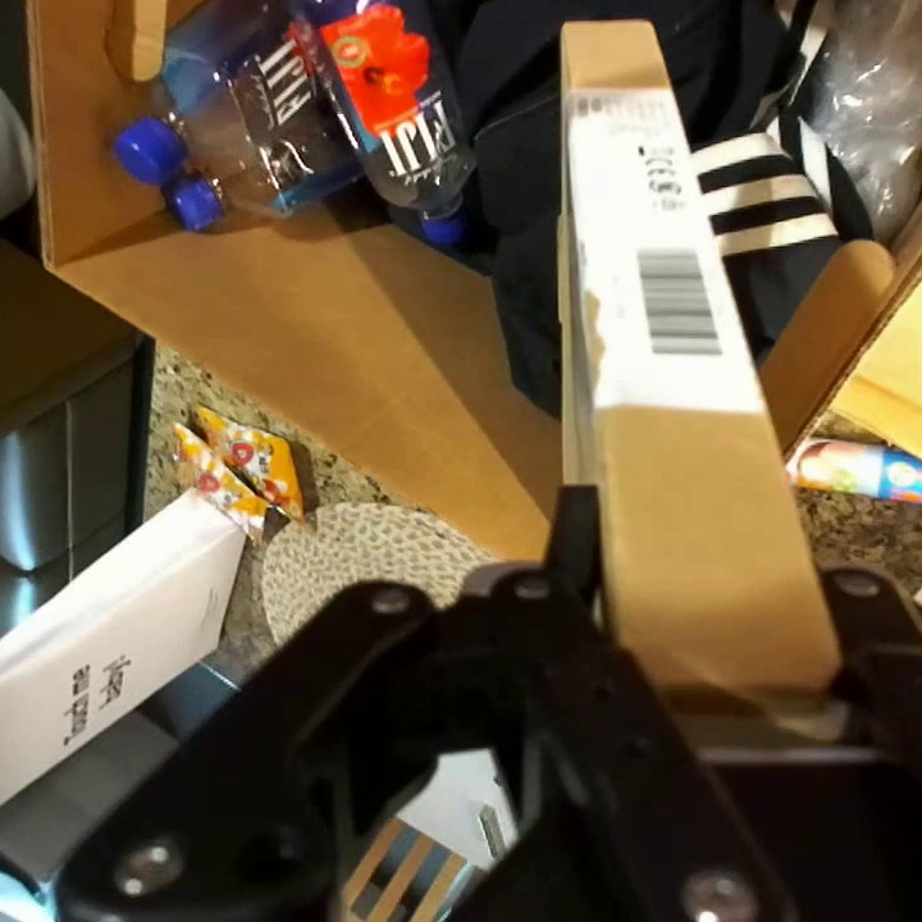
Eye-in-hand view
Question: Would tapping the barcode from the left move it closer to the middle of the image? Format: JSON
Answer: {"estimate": "no"}

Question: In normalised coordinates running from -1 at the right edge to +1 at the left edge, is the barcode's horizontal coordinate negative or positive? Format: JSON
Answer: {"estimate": "negative"}

